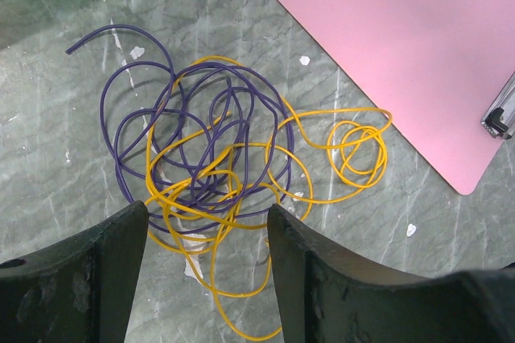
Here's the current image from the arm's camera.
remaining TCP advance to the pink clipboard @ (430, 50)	14.6 centimetres
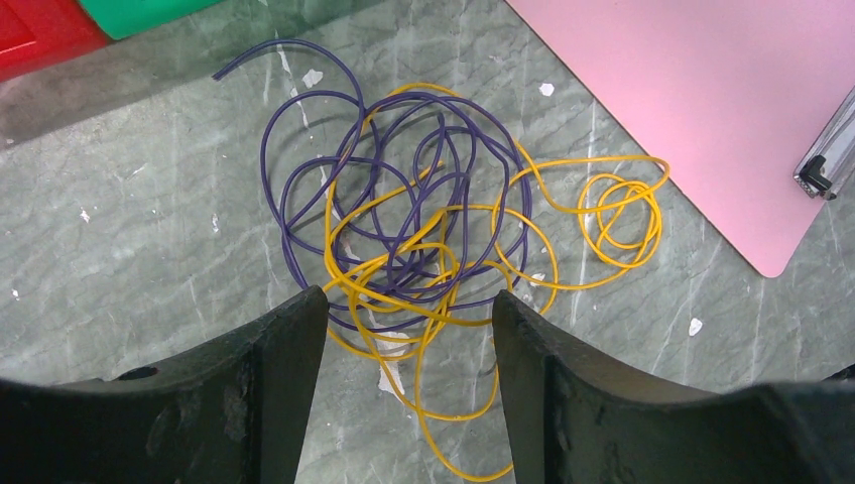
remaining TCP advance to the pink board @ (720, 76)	14.5 centimetres
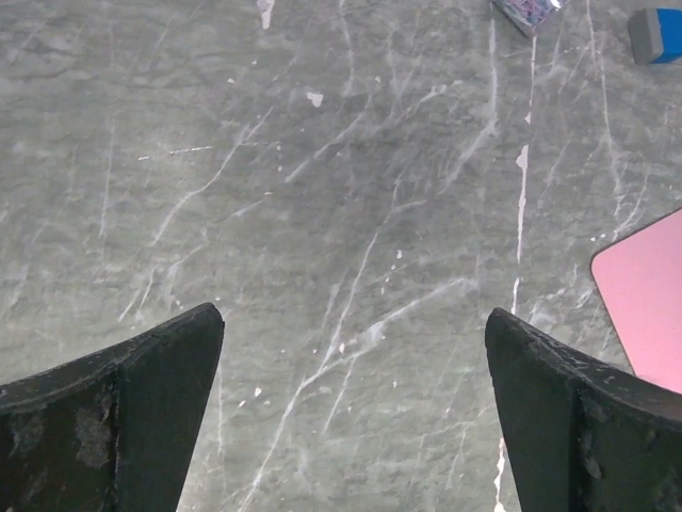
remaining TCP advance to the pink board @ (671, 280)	16.3 centimetres
